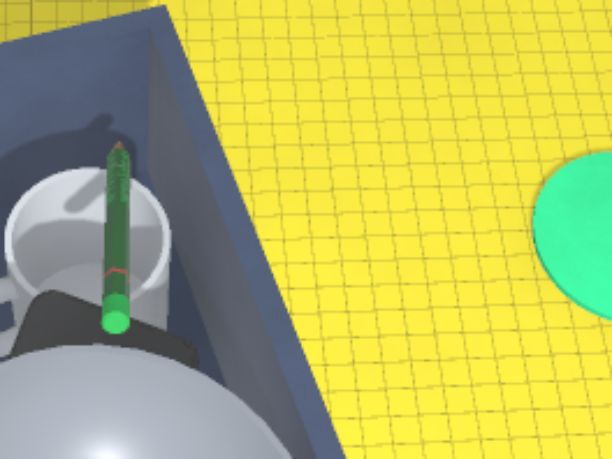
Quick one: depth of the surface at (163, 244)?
66.5 cm from the camera.
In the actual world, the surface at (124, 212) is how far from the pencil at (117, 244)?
Straight line: 2.4 cm.
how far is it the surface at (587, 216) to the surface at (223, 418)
Approximately 26.8 cm.
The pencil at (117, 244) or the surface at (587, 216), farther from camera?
I'd go with the surface at (587, 216).
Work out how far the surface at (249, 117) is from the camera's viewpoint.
Somewhere near 80.6 cm.
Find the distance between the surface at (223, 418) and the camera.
It's 59.9 cm away.
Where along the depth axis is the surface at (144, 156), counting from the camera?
Roughly 77.0 cm from the viewpoint.
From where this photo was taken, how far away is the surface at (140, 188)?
Roughly 67.8 cm from the viewpoint.
